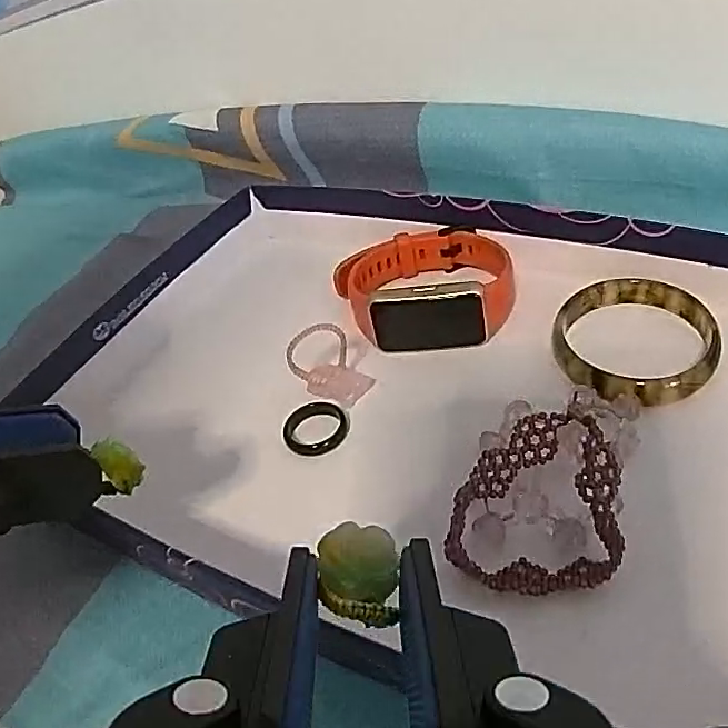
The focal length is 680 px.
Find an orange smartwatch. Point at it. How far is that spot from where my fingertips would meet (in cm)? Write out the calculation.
Where the fingertips would meet: pixel (359, 587), depth ≈ 12.9 cm
Orange smartwatch: pixel (456, 311), depth ≈ 23.9 cm
Ahead = object depth − fingertip depth = 23.9 − 12.9 = 11.0 cm
Right of the fingertips ≈ 3.5 cm
Down from the fingertips ≈ -6.8 cm
Distance = √(ahead² + right² + down²) = √(11.0² + 3.5² + (-6.8)²) = 13.4 cm
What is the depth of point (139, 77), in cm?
43.4
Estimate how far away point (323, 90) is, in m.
0.370
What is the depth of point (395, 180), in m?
0.361
